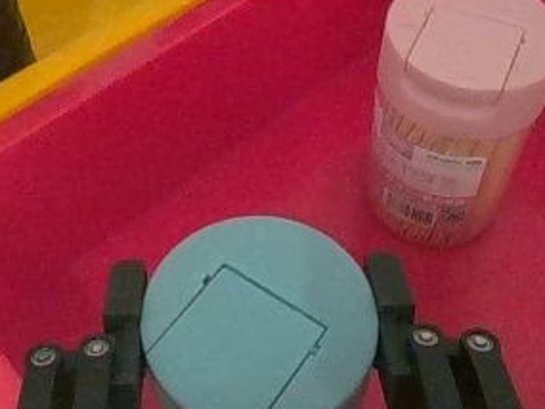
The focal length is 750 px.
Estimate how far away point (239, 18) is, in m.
0.247
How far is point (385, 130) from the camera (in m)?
0.229
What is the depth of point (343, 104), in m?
0.299
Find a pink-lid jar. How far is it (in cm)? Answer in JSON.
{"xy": [473, 46], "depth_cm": 20.6}
